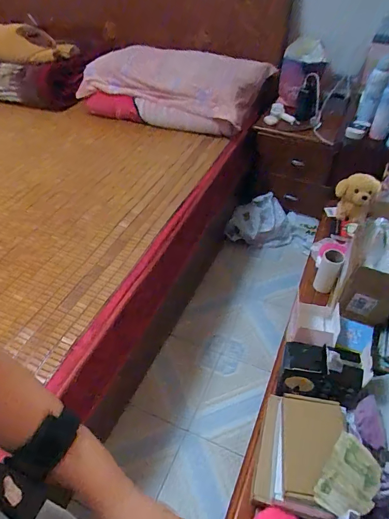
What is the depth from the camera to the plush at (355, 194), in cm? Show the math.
Edge pixels: (356, 173), (356, 222)
Physical span across the view ≈ 13.1 cm
Span in pixels = 222 - 173 = 49 px
Focal length ≈ 360 px
Depth = focal length · physical span / span in pixels = 360 · 13.1 / 49 = 96.2 cm
